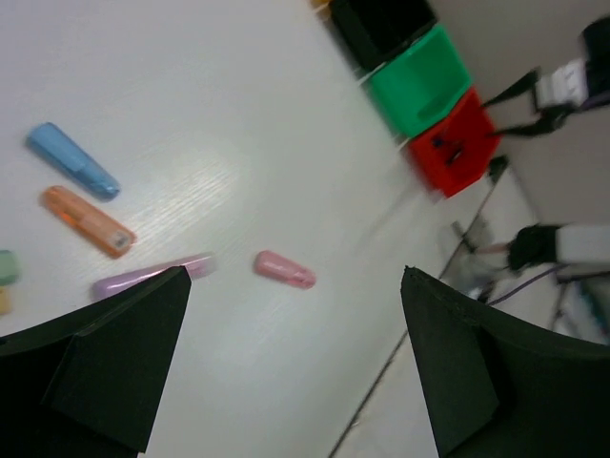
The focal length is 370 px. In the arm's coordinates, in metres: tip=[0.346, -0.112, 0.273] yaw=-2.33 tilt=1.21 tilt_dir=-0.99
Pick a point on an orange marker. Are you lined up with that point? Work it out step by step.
Orange marker: at (90, 221)
Spot straight below the gripper: (159, 312)
Error right in the image ≈ -0.072 m
Error up in the image ≈ 0.078 m
Image right, in the arm's axes = (cos(yaw), sin(yaw)) = (cos(-2.33), sin(-2.33)) = (-0.688, -0.725)
Image up, in the arm's axes = (-sin(yaw), cos(yaw)) = (0.725, -0.688)
Move = error right * image right + error up * image up = -0.072 * (-0.688, -0.725) + 0.078 * (0.725, -0.688) = (0.106, -0.001) m
Goal = tip + move = (0.346, -0.112) + (0.106, -0.001) = (0.452, -0.113) m
Distance to move = sqrt(0.106^2 + (-0.001)^2) = 0.106 m
Lined up (within 0.02 m)? 0.106 >= 0.02, so no
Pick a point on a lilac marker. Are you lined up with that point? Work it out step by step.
Lilac marker: at (200, 266)
Spot straight below the gripper: (159, 312)
Error right in the image ≈ 0.037 m
Error up in the image ≈ 0.049 m
Image right, in the arm's axes = (cos(yaw), sin(yaw)) = (cos(-2.33), sin(-2.33)) = (-0.688, -0.725)
Image up, in the arm's axes = (-sin(yaw), cos(yaw)) = (0.725, -0.688)
Move = error right * image right + error up * image up = 0.037 * (-0.688, -0.725) + 0.049 * (0.725, -0.688) = (0.010, -0.061) m
Goal = tip + move = (0.346, -0.112) + (0.010, -0.061) = (0.356, -0.173) m
Distance to move = sqrt(0.010^2 + (-0.061)^2) = 0.062 m
Lined up (within 0.02 m)? 0.062 >= 0.02, so no
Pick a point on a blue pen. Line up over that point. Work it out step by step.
Blue pen: at (48, 140)
Spot straight below the gripper: (159, 312)
Error right in the image ≈ -0.114 m
Error up in the image ≈ 0.143 m
Image right, in the arm's axes = (cos(yaw), sin(yaw)) = (cos(-2.33), sin(-2.33)) = (-0.688, -0.725)
Image up, in the arm's axes = (-sin(yaw), cos(yaw)) = (0.725, -0.688)
Move = error right * image right + error up * image up = -0.114 * (-0.688, -0.725) + 0.143 * (0.725, -0.688) = (0.182, -0.016) m
Goal = tip + move = (0.346, -0.112) + (0.182, -0.016) = (0.528, -0.128) m
Distance to move = sqrt(0.182^2 + (-0.016)^2) = 0.183 m
Already lined up (within 0.02 m)? 0.183 >= 0.02, so no
